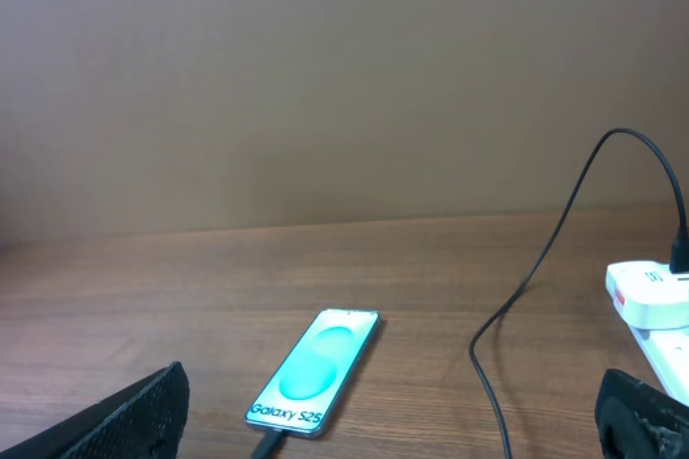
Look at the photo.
<question>Calculate the end-effector-frame translation, excluding approach, that aligns the gripper with the phone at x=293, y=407. Reply in plain English.</question>
<answer>Move the gripper 7.8 centimeters to the left and 19.1 centimeters down.</answer>
<question>i need the depth for the phone
Reply in plain English.</question>
<answer>I'd estimate 33.2 centimeters.</answer>
